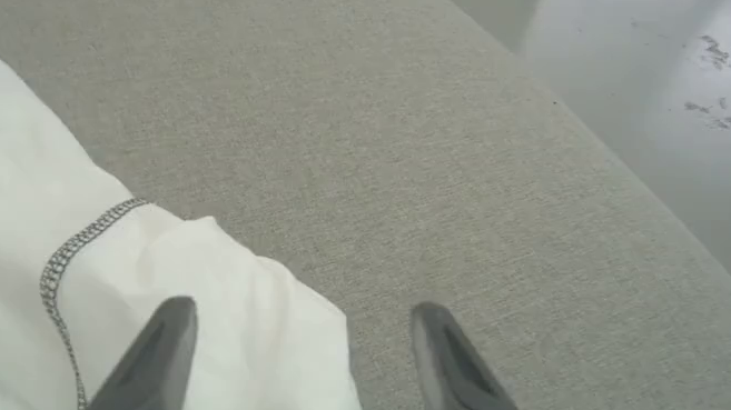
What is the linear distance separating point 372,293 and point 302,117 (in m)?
0.111

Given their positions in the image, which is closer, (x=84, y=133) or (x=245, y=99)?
(x=84, y=133)

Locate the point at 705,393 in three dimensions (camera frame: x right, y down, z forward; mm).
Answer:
(133, 75, 227)

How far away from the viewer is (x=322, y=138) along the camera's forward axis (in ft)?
0.931

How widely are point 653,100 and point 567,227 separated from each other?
32.99 inches

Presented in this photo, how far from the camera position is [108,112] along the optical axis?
0.875 ft

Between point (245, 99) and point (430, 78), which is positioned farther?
point (430, 78)

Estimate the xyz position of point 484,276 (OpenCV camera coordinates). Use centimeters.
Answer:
(5.1, 3.2, 24.6)

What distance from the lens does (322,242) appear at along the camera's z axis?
238 millimetres

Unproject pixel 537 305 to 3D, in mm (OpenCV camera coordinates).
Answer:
(73, 43, 243)

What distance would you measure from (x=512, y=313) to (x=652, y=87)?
3.048 ft

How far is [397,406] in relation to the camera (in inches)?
7.81

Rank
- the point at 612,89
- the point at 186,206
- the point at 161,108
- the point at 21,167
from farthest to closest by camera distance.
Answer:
the point at 612,89
the point at 161,108
the point at 186,206
the point at 21,167

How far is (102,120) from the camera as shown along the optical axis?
26.3 cm

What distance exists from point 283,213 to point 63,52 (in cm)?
17.1

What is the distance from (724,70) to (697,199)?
0.352 m

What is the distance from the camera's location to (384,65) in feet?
1.116

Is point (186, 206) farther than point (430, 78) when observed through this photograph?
No

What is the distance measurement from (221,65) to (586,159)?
0.206m

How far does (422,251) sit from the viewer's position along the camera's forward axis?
0.813ft

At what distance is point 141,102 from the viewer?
10.92 inches

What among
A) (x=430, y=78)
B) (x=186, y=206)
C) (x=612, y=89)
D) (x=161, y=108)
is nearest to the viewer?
(x=186, y=206)

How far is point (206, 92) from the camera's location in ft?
0.959
